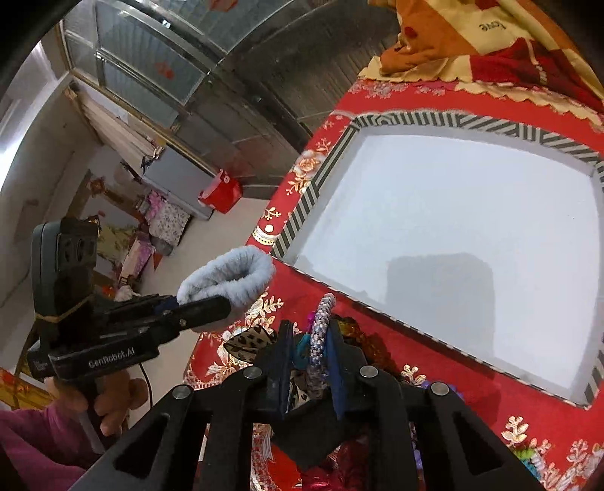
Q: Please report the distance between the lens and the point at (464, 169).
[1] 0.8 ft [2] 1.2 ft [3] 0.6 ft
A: [3]
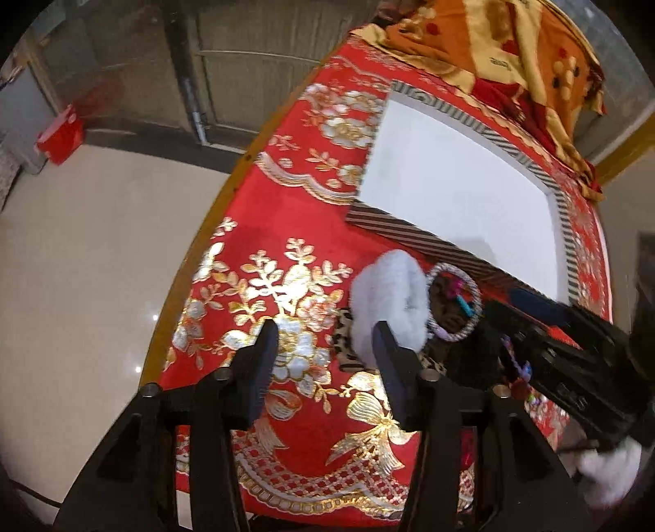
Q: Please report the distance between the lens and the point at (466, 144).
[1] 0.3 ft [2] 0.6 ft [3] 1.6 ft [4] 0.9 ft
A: [4]
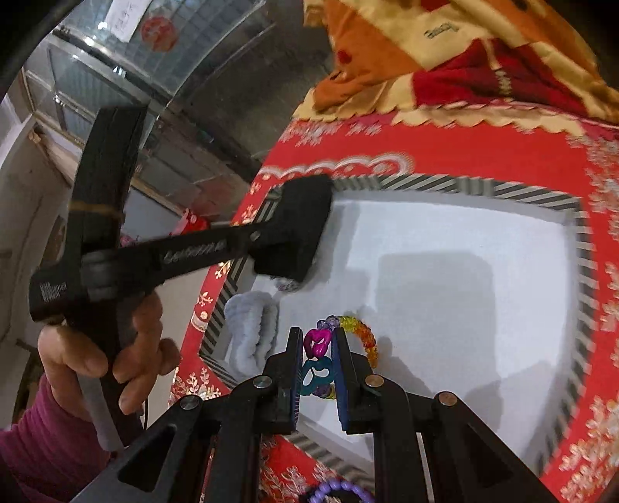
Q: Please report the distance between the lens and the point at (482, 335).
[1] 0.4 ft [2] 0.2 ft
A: [1]
